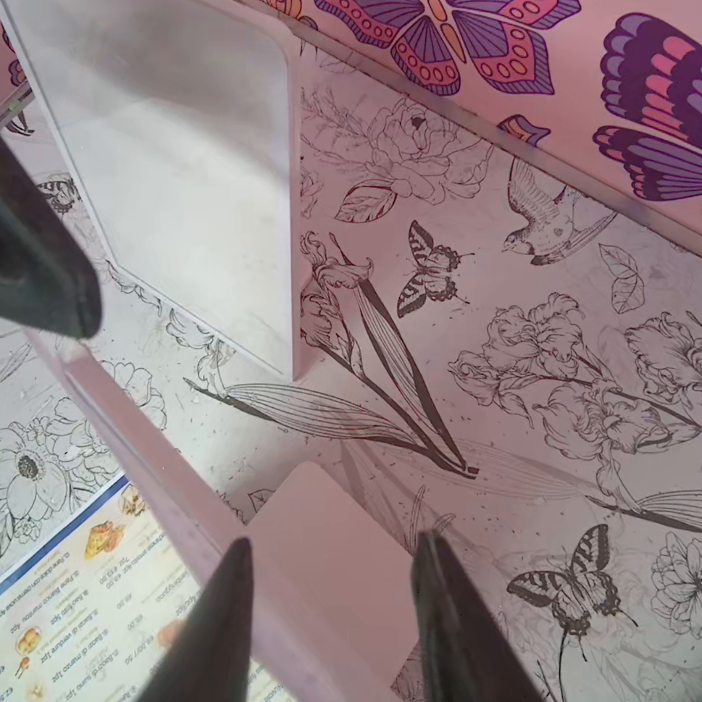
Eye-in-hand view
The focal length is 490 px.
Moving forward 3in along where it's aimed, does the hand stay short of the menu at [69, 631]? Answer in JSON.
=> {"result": true}
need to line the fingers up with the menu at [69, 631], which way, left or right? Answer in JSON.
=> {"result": "left"}
